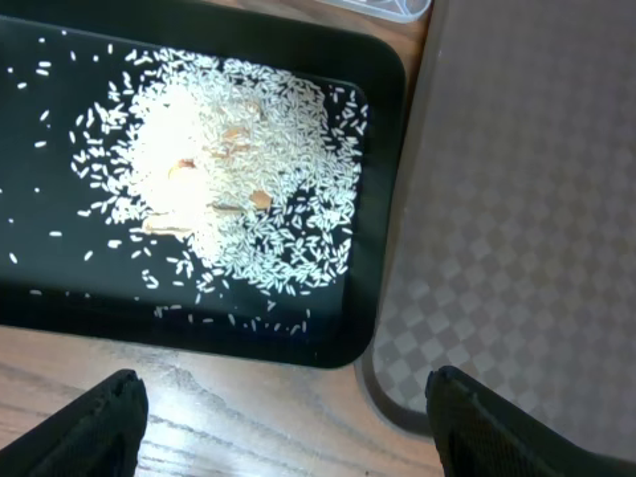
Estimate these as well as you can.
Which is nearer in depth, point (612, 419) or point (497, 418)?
point (497, 418)

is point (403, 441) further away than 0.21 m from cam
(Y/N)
Y

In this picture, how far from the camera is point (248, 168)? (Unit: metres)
0.261

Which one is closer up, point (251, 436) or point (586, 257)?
point (251, 436)

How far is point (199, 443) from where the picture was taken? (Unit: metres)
0.249

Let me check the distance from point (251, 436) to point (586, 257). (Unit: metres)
0.248

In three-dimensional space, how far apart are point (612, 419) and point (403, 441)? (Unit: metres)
0.142

